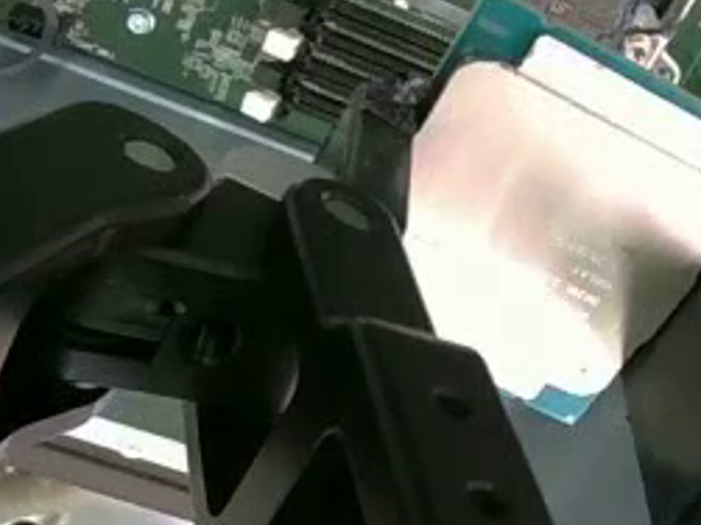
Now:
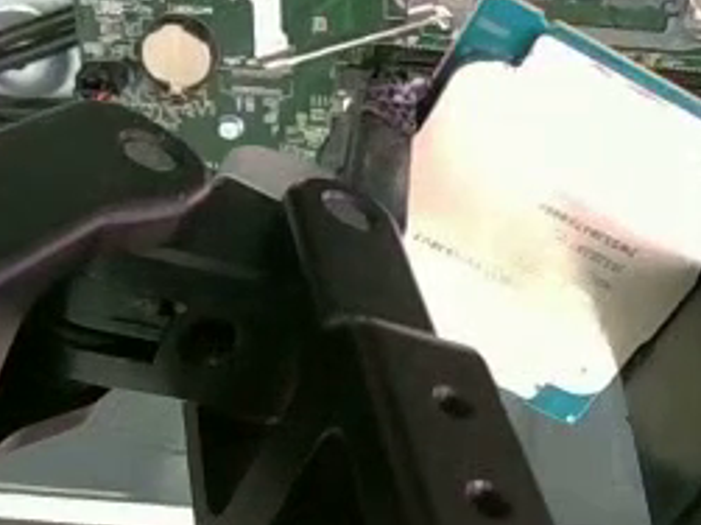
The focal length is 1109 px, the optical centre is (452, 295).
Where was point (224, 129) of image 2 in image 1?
[133, 22]
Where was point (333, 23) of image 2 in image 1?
out of view
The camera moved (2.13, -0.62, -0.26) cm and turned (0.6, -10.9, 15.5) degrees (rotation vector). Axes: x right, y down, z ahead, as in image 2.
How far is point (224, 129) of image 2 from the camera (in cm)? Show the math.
Match in image 1: (133, 22)
Lens distortion: small
Corrected for the turn = (133, 22) rotated by (-0.6, 10.9, -15.5) degrees = (294, 108)
Disparity in x = 294 − 224 = 70 px
Pixels from centre = 294 − 452 = -158 px
Depth = (focal length × move right − pixels from centre × move ahead) ÷ disparity = (1109 × 2.13 − (-158) × (-0.26)) ÷ 70 = (2362.17 − 41.08) ÷ 70 = 2321.09 ÷ 70 = 33.2 cm
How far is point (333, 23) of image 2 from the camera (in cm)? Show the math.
Match in image 1: out of view, so can't triangulate
Depth by eye ≈ 31.6 cm
